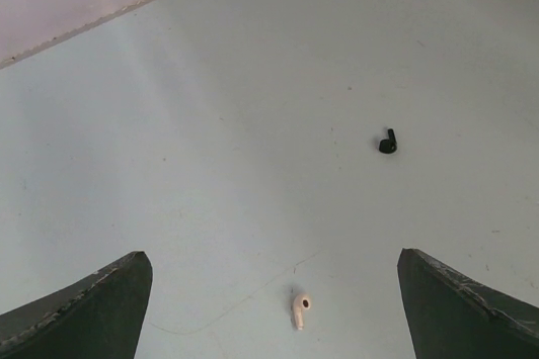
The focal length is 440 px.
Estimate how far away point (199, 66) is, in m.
0.508
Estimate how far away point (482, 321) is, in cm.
8.8
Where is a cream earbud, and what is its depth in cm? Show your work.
Position in the image: (302, 300)
Endpoints: (301, 294), (301, 329)
Span in the image = 329 − 294 = 35 px
True span ≈ 3.0 cm
Distance = focal length × true span ÷ span in the image = 440 × 3.0 ÷ 35 = 37.7 cm
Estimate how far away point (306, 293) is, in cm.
39.4
